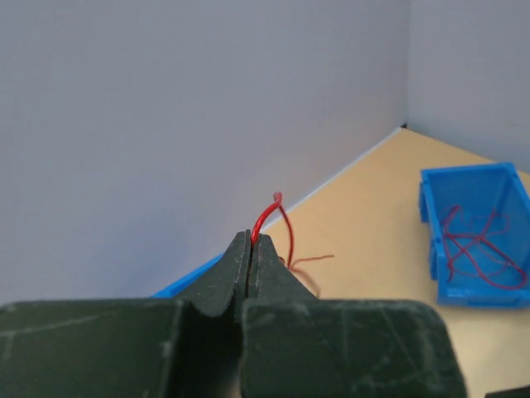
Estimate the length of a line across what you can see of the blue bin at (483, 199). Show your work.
True span ≈ 24.9 cm
Opposite edges: (474, 166), (474, 306)
Apparent span = 306 − 166 = 140 px
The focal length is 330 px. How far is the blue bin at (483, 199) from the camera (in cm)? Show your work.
Distance = focal length × true span / apparent span = 330 × 24.9 / 140 = 58.7 cm
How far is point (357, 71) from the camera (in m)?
0.714
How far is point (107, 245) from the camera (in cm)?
57.6
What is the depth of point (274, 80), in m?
0.607
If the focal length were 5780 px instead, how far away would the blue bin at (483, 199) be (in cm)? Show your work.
Distance = focal length × true span / apparent span = 5780 × 24.9 / 140 = 1028.0 cm
